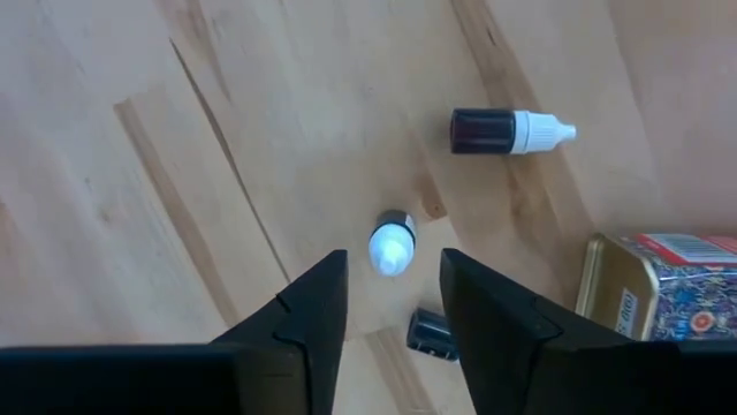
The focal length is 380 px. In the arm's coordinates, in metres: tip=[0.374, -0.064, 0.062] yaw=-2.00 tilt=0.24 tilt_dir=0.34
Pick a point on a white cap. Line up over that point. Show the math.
White cap: at (541, 131)
Going straight down, the gripper lands at: (410, 237)
Offset right in the image: about 0.050 m
Offset up in the image: about 0.040 m
Image right, in the arm's axes = (cos(yaw), sin(yaw)) = (cos(-2.00), sin(-2.00)) = (-0.416, -0.909)
Image up, in the arm's axes = (-sin(yaw), cos(yaw)) = (0.909, -0.416)
Move = offset right * image right + offset up * image up = 0.050 * (-0.416, -0.909) + 0.040 * (0.909, -0.416) = (0.016, -0.062) m
Goal = tip + move = (0.374, -0.064) + (0.016, -0.062) = (0.390, -0.126) m
Length of the move = sqrt(0.016^2 + (-0.062)^2) = 0.064 m
Lined up already (within 0.02 m)? 0.064 >= 0.02, so no
